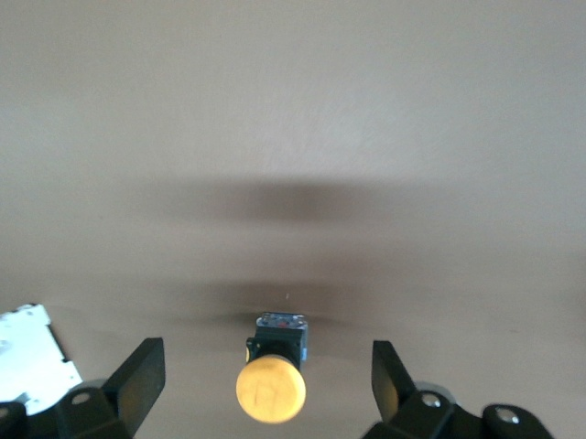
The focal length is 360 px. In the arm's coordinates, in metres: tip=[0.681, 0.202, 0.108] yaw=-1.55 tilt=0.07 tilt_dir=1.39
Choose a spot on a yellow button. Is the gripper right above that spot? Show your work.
Yellow button: at (273, 379)
Where the gripper would land: (289, 286)
Gap right in the image ≈ -0.003 m
Gap up in the image ≈ -0.027 m
Image right, in the arm's axes = (cos(yaw), sin(yaw)) = (cos(-1.55), sin(-1.55)) = (0.021, -1.000)
Image up, in the arm's axes = (-sin(yaw), cos(yaw)) = (1.000, 0.021)
Move = gap right × image right + gap up × image up = -0.003 × (0.021, -1.000) + (-0.027) × (1.000, 0.021) = (-0.027, 0.002) m
New position = tip + move = (0.681, 0.202) + (-0.027, 0.002) = (0.654, 0.204) m
Distance to move = √((-0.027)² + 0.002²) = 0.027 m
Lined up (within 0.02 m)? 0.027 ≥ 0.02, so no
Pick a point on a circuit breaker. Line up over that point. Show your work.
Circuit breaker: at (32, 358)
Where the gripper would land: (289, 286)
Gap right in the image ≈ -0.185 m
Gap up in the image ≈ -0.045 m
Image right, in the arm's axes = (cos(yaw), sin(yaw)) = (cos(-1.55), sin(-1.55)) = (0.021, -1.000)
Image up, in the arm's axes = (-sin(yaw), cos(yaw)) = (1.000, 0.021)
Move = gap right × image right + gap up × image up = -0.185 × (0.021, -1.000) + (-0.045) × (1.000, 0.021) = (-0.049, 0.184) m
New position = tip + move = (0.681, 0.202) + (-0.049, 0.184) = (0.632, 0.386) m
Distance to move = √((-0.049)² + 0.184²) = 0.190 m
Lined up already (within 0.02 m)? 0.190 ≥ 0.02, so no
